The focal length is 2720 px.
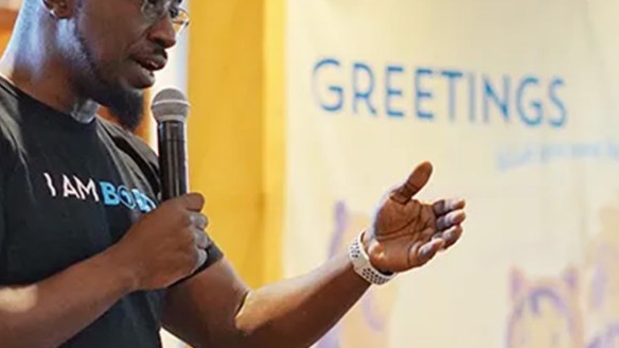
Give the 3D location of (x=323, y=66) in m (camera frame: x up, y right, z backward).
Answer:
(0.25, 0.03, -6.36)

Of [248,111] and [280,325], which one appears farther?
[248,111]

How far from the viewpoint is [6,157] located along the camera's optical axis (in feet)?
9.85

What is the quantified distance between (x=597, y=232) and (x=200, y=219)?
15.2ft

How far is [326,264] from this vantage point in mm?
3588

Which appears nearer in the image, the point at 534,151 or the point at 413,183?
the point at 413,183

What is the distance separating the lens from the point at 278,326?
3.59 metres

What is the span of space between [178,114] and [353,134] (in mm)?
3170

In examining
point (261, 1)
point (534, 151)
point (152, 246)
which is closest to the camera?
point (152, 246)

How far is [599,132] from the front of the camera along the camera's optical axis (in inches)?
300

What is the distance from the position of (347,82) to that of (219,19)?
363 mm

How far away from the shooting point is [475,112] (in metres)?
6.98

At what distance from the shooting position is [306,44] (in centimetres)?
628

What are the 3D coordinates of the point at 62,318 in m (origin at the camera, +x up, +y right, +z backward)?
(-0.15, -0.25, -2.76)

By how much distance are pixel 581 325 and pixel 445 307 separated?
69 centimetres

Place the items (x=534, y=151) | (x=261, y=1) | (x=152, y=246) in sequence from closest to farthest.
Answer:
(x=152, y=246) → (x=261, y=1) → (x=534, y=151)

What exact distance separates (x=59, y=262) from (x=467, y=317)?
3942 millimetres

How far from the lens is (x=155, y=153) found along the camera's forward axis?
3.68 metres

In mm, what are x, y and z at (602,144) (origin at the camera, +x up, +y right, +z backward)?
(82, 821, -7622)

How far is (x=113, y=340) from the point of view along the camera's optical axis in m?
3.13

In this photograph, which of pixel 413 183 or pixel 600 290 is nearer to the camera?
pixel 413 183

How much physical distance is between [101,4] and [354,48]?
3.40m

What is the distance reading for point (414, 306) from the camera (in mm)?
6707
